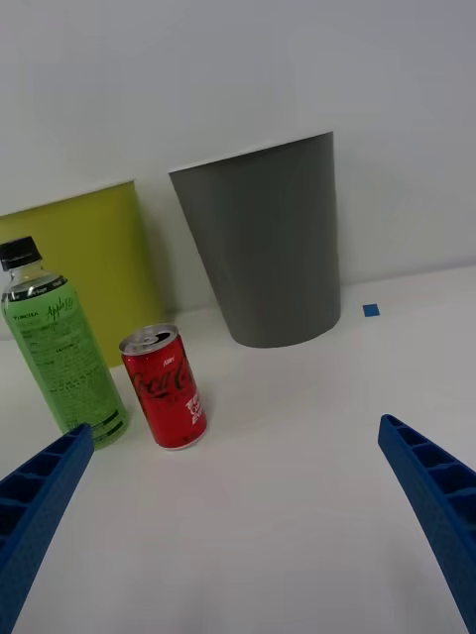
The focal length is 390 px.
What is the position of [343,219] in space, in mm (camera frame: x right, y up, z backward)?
(160, 148, -581)

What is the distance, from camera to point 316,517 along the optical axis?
0.258 m

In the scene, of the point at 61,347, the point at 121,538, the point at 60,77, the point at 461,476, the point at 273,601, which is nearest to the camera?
the point at 461,476

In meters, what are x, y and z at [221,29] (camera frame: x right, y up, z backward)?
(-0.019, 0.373, -0.496)

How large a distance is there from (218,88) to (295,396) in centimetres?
42.4

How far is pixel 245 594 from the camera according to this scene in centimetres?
22.3

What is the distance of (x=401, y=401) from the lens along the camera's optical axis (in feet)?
1.125

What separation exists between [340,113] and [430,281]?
0.875 ft

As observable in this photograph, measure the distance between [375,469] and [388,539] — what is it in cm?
5.6

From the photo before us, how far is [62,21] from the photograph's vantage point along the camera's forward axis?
1.689 feet

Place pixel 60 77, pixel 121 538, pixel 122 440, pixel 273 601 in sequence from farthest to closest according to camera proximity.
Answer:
pixel 60 77 → pixel 122 440 → pixel 121 538 → pixel 273 601

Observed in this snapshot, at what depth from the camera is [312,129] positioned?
0.534 m

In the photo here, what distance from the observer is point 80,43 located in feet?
1.717

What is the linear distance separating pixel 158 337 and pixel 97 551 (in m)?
0.165

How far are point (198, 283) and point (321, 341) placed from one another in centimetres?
26.3

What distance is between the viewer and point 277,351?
479 mm

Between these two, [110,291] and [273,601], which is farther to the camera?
[110,291]

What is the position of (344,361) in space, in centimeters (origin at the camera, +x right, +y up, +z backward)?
(11.8, -4.7, -42.4)

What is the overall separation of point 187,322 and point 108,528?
379 mm

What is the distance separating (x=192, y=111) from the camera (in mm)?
543

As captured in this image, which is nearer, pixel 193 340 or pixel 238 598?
pixel 238 598

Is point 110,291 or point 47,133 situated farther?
point 47,133

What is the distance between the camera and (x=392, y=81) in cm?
49.8
